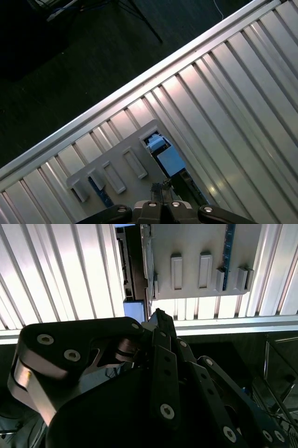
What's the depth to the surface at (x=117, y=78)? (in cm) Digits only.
116.7
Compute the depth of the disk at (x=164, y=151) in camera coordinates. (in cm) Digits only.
19.5
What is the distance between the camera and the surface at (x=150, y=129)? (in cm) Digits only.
34.4
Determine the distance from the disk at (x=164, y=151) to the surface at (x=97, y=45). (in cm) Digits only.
115.4
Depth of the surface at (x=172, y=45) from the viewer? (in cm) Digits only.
118.8
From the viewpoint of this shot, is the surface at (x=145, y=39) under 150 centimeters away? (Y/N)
Y
